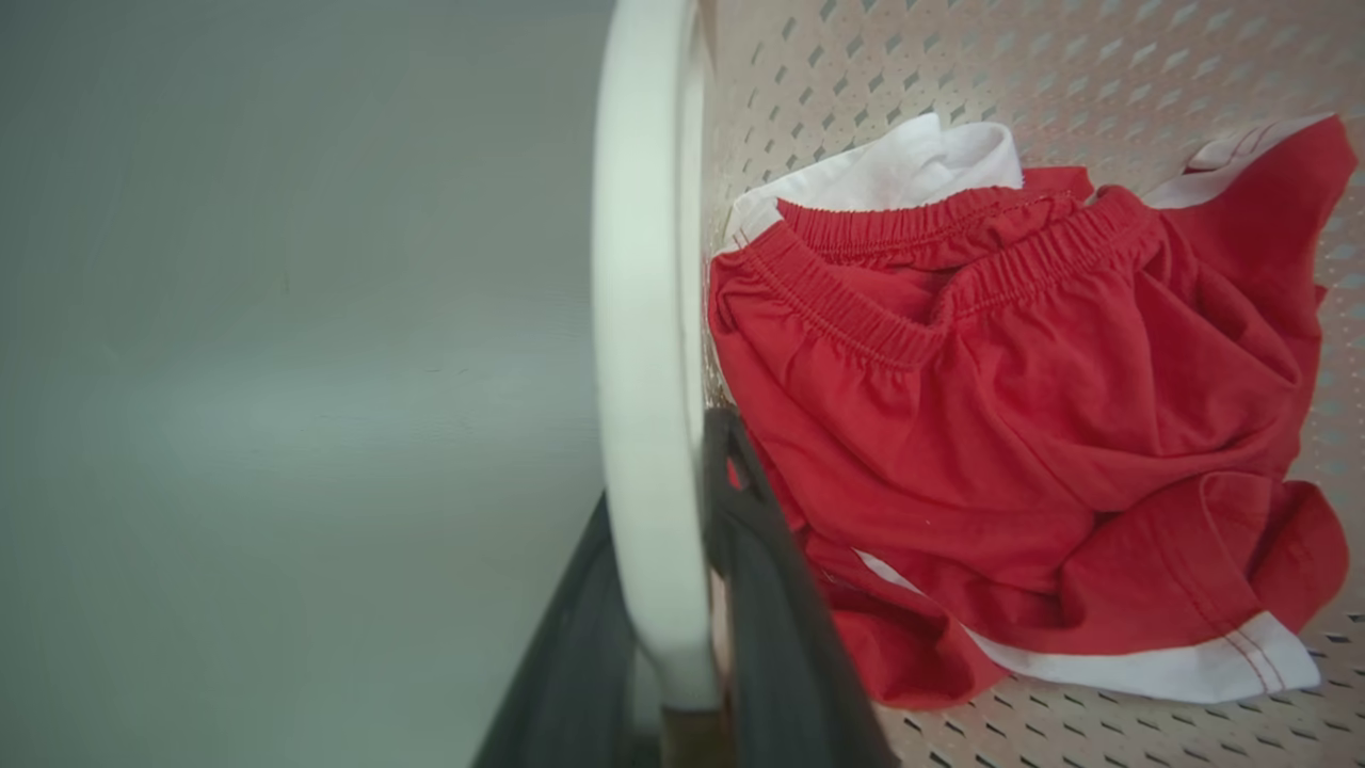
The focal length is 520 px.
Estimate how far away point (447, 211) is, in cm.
35.3
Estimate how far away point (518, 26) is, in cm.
35.1
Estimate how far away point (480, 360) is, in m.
0.360
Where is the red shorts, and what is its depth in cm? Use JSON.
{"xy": [1013, 405], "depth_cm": 14.9}
